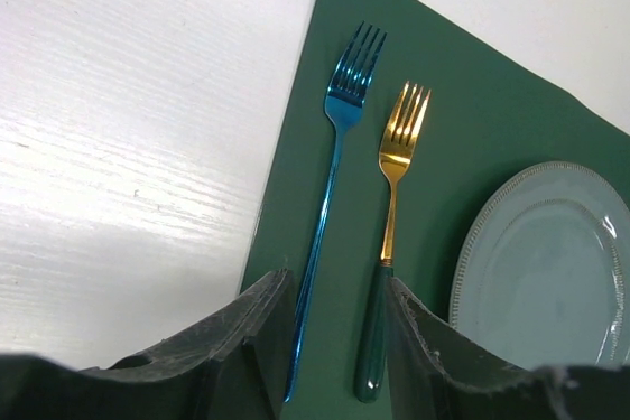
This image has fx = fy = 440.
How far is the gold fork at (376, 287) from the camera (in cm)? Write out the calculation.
True span ≈ 19.7 cm
Endpoints: (357, 398), (411, 86)
Span in pixels = √((411 − 357)² + (398 − 86)²) = 317 px
Depth = focal length × true span ÷ span in pixels = 440 × 19.7 ÷ 317 = 27.3 cm
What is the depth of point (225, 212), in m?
0.227
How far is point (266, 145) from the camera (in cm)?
23.8
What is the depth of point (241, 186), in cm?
23.1
